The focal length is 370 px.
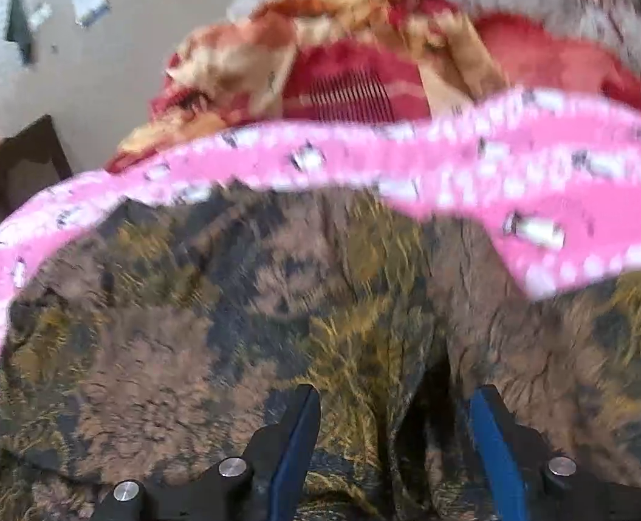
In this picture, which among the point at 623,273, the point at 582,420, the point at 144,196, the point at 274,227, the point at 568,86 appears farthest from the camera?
the point at 568,86

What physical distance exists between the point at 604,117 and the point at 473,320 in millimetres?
350

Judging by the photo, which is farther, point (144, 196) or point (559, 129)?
point (144, 196)

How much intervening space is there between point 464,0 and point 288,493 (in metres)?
0.915

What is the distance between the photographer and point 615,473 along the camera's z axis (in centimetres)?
10.9

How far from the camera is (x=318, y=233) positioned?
25.4 cm

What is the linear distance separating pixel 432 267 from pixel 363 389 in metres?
0.073

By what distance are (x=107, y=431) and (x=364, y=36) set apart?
742 mm

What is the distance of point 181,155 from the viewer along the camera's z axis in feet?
1.462

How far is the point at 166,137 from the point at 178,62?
0.967ft

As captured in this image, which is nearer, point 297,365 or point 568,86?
point 297,365

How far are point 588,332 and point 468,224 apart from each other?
9.4 cm

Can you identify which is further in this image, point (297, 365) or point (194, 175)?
point (194, 175)

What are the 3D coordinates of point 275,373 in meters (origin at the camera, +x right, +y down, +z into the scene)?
(-0.027, 0.064, 0.207)

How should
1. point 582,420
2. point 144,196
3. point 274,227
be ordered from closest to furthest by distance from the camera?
point 582,420
point 274,227
point 144,196

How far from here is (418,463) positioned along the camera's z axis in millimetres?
147

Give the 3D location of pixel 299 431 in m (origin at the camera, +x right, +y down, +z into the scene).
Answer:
(-0.007, 0.043, 0.090)

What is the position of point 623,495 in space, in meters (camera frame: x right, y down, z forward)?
(0.062, 0.049, 0.047)

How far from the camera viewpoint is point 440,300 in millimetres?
160

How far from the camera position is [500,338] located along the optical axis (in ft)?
0.444

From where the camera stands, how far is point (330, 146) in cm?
39.8

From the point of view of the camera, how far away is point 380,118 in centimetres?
63.1

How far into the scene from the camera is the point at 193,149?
17.91 inches
